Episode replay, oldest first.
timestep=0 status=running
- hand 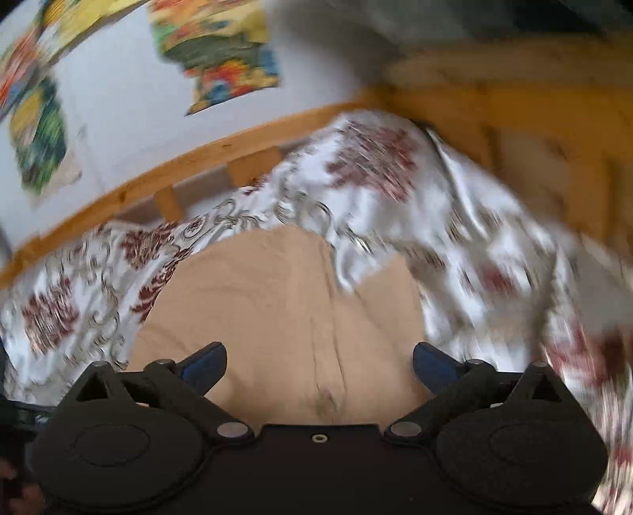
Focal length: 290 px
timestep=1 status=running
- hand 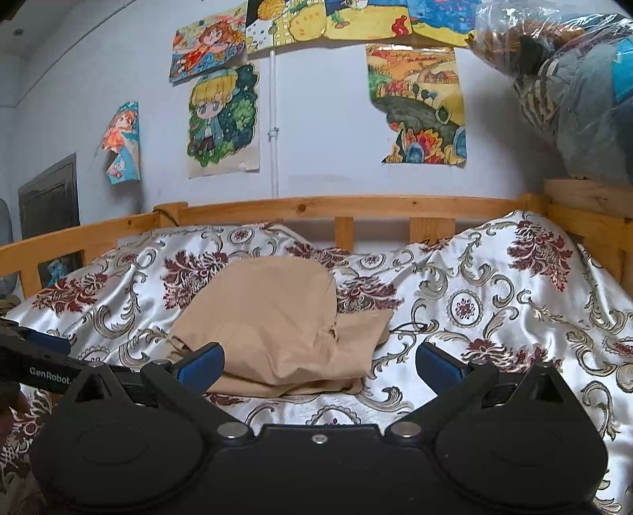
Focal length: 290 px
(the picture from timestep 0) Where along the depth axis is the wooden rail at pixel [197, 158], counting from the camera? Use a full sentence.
The z-distance from the camera to the wooden rail at pixel [197, 158] is 22.4 in.
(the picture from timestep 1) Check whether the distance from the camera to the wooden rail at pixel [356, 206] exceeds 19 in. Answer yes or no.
yes
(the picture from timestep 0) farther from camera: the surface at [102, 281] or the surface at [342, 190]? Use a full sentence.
Measured from the camera, the farther of the surface at [102, 281] and the surface at [342, 190] is the surface at [102, 281].
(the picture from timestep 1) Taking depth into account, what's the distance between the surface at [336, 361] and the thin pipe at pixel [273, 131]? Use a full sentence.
Going straight from the surface at [336, 361] to the thin pipe at pixel [273, 131] covers 27.9 in.
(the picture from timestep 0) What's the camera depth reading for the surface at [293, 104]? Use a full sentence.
The surface at [293, 104] has a depth from the camera of 23.7 in.
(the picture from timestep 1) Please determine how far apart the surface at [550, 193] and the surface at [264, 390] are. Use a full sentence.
Going straight from the surface at [550, 193] to the surface at [264, 390] covers 31.2 in.
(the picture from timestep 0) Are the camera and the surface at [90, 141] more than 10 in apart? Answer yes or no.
yes
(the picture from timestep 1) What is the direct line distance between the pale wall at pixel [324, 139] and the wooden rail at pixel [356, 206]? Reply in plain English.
Straight-line distance, the pale wall at pixel [324, 139] to the wooden rail at pixel [356, 206]: 8.7 in.
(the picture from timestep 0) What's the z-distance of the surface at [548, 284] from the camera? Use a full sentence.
The distance from the camera to the surface at [548, 284] comes out to 6.8 in.
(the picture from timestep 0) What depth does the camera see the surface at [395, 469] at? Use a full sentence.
The image puts the surface at [395, 469] at a depth of 1.8 in.
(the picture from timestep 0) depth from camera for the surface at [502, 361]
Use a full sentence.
The depth of the surface at [502, 361] is 5.7 in.
